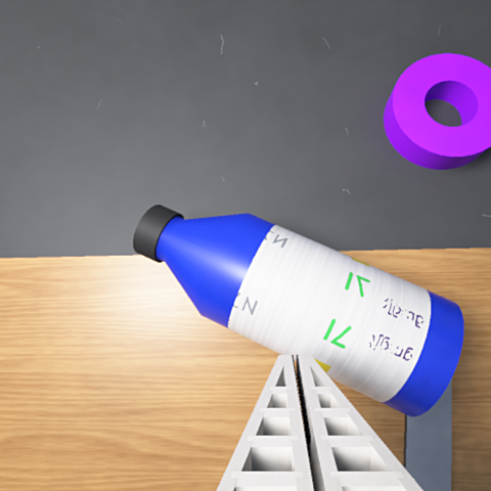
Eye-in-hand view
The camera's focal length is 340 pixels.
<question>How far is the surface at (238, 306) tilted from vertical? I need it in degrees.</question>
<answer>56°.</answer>
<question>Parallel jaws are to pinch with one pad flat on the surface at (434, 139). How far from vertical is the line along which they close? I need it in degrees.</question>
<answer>0°.</answer>
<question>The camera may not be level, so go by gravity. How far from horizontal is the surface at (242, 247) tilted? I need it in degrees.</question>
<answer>16°.</answer>
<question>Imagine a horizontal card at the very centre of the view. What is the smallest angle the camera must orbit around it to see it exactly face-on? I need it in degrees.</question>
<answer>13°.</answer>
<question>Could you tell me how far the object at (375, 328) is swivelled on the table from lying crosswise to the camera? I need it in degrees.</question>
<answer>25°.</answer>
